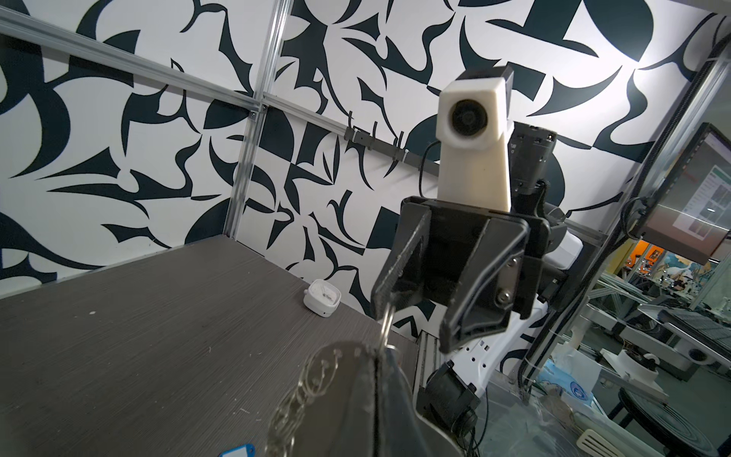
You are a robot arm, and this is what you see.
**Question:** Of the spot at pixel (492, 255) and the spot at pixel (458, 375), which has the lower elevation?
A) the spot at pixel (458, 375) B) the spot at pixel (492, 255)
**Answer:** A)

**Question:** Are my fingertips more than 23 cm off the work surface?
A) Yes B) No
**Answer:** A)

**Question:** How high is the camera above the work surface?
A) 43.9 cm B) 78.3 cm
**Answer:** A)

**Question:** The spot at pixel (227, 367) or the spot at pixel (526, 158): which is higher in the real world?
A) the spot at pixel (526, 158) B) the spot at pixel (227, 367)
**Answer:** A)

